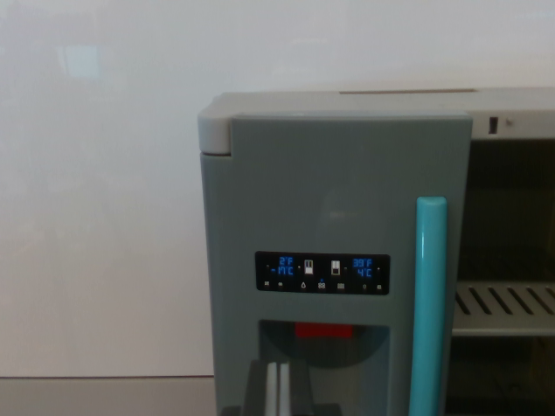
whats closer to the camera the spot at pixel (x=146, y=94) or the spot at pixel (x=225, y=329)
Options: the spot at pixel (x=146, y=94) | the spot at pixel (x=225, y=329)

the spot at pixel (x=225, y=329)

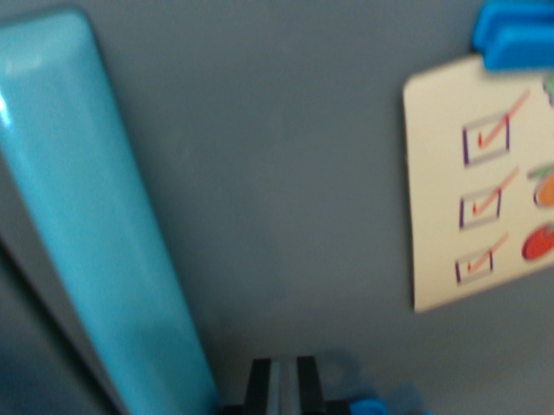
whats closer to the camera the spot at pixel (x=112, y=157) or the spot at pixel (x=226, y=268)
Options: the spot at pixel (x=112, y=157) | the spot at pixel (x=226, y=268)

the spot at pixel (x=112, y=157)

